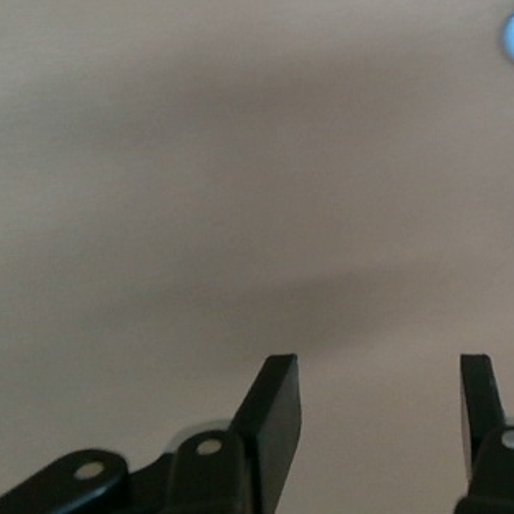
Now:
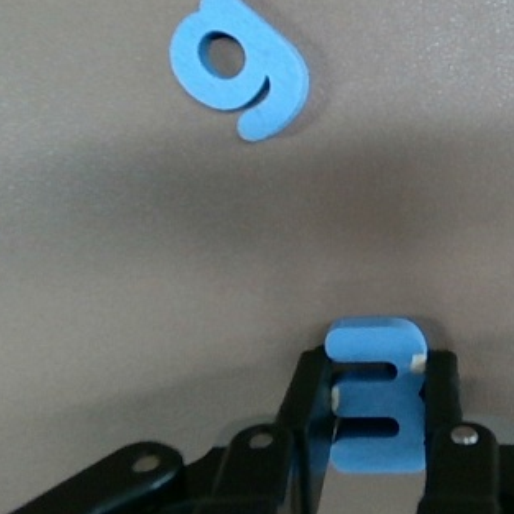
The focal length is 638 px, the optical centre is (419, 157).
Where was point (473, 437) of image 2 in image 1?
on the gripper
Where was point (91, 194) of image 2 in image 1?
[448, 125]
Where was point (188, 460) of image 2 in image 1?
on the gripper
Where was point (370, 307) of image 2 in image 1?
out of view
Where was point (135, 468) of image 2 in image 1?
on the gripper
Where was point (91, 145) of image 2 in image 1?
[448, 95]
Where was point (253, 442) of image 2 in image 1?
on the gripper
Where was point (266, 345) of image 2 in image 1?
out of view
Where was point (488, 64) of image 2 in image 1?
out of view
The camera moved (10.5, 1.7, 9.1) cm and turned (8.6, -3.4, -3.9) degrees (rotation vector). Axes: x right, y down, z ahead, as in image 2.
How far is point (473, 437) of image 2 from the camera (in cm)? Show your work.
Match in image 1: it moves with the camera, so can't triangulate
Depth: about 11.6 cm
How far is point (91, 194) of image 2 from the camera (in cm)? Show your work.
Match in image 1: (448, 125)
Lens distortion: small
Corrected for the turn = (448, 125) rotated by (-8.6, 3.4, 3.9) degrees = (485, 224)
Shift in x = 485 - 91 = 394 px
Pixels from centre = 485 - 419 = 66 px
Depth = (focal length * move right - pixels from centre * move ahead) / shift = (638 * 10.5 - 66 * 9.1) / 394 = (6699 - 600.6) / 394 = 6098.4 / 394 = 15.5 cm
